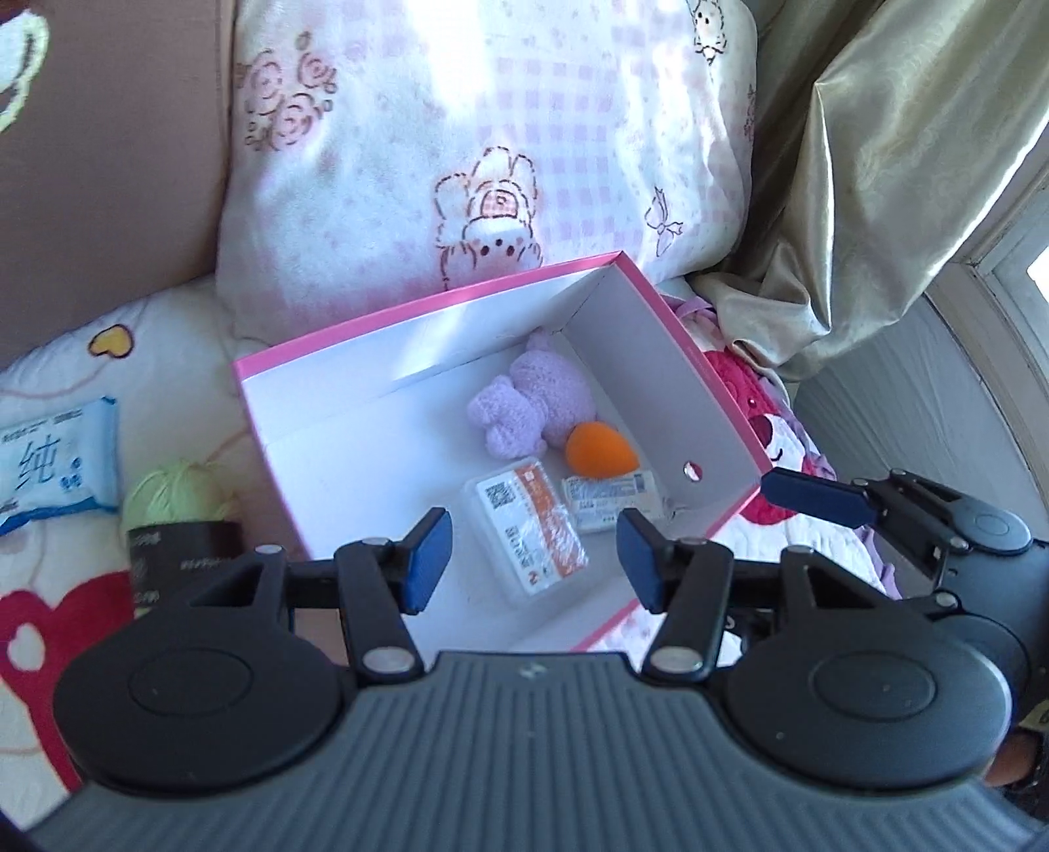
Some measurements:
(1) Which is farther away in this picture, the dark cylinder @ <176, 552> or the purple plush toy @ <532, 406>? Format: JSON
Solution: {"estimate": "purple plush toy"}
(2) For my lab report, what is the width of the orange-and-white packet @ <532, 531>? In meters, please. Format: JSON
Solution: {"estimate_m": 0.061}
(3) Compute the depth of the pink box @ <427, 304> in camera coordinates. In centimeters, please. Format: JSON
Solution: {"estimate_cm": 27.0}
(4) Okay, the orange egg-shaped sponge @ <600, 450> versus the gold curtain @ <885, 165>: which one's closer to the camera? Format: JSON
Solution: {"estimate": "orange egg-shaped sponge"}
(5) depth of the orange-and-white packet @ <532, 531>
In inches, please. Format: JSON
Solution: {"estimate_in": 12.0}
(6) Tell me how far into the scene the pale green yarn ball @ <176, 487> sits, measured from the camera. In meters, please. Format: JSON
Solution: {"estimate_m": 0.200}
